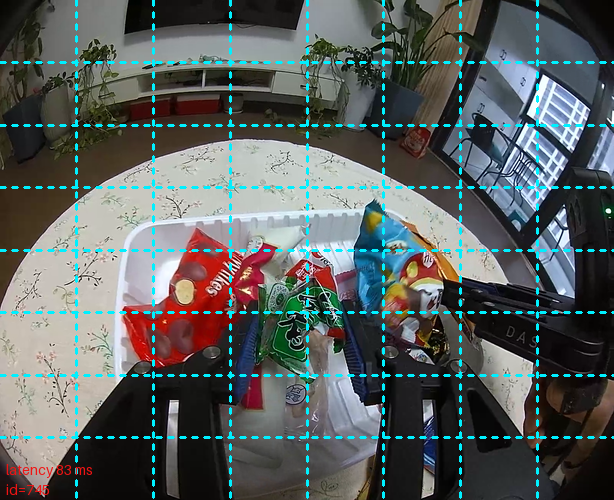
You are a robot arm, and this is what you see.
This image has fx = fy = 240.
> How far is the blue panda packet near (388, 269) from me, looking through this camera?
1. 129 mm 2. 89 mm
1
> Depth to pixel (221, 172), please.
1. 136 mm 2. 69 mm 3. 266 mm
3
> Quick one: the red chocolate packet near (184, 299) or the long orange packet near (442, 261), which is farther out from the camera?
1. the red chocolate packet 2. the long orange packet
2
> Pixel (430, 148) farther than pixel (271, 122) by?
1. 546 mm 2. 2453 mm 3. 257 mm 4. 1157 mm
1
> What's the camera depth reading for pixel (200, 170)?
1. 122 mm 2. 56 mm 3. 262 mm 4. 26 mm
3
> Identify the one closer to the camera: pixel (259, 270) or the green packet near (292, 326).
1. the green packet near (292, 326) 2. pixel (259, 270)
1
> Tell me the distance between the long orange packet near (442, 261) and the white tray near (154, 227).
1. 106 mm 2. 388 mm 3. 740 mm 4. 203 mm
4
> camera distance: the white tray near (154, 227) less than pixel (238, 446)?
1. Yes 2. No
2
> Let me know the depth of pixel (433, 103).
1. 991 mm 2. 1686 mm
2
